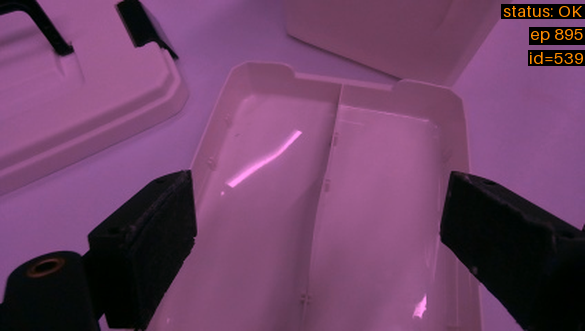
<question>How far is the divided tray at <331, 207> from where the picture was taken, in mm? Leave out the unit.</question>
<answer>199</answer>
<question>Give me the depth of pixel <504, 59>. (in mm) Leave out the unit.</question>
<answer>259</answer>
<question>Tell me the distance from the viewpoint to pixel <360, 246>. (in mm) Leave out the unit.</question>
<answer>187</answer>
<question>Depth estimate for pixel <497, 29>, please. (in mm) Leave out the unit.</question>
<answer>278</answer>
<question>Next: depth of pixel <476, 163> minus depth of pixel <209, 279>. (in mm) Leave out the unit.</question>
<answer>32</answer>
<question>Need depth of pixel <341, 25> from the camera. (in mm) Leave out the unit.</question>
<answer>232</answer>
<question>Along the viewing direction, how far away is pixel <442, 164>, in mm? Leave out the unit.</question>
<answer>212</answer>
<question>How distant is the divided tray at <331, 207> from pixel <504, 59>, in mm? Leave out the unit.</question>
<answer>208</answer>
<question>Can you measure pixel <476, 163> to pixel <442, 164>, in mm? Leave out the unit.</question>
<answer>25</answer>
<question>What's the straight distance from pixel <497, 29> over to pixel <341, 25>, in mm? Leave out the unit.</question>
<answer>162</answer>
